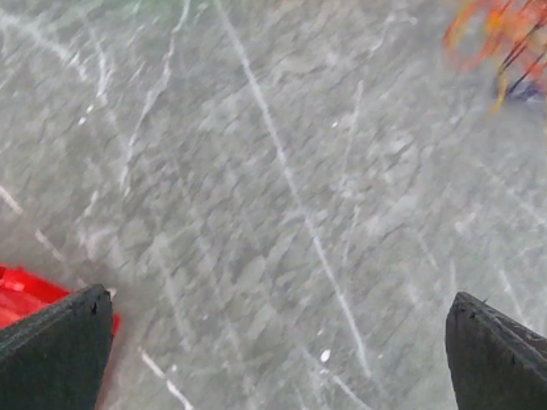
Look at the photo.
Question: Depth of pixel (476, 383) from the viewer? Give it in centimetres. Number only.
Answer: 11.8

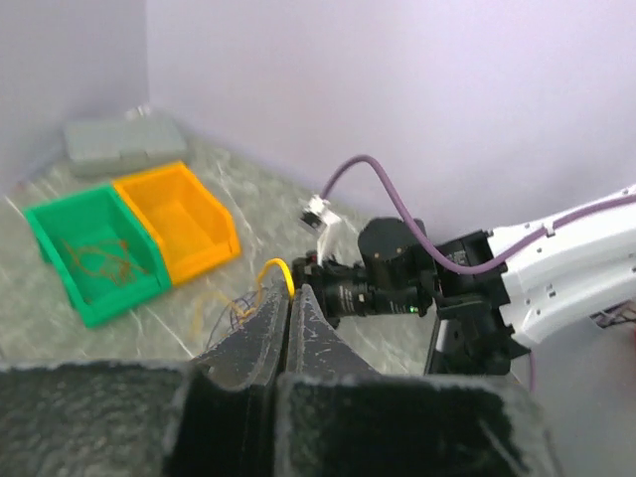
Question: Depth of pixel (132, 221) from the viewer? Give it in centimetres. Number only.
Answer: 60.0

